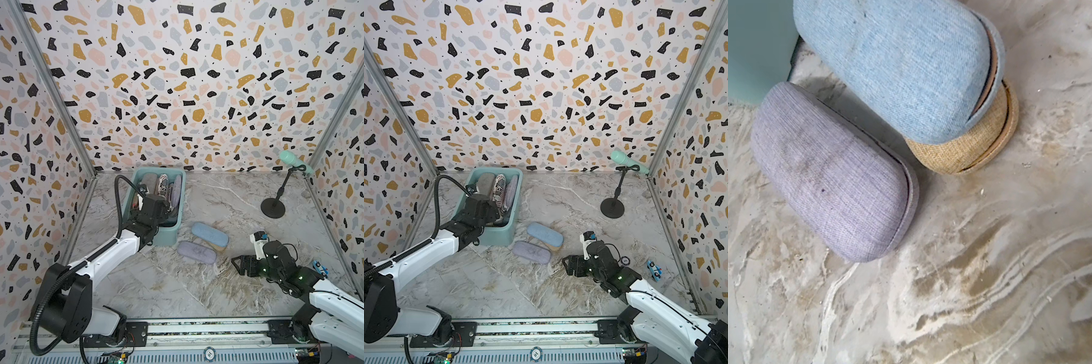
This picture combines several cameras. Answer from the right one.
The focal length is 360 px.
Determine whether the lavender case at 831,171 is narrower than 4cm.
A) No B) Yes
A) No
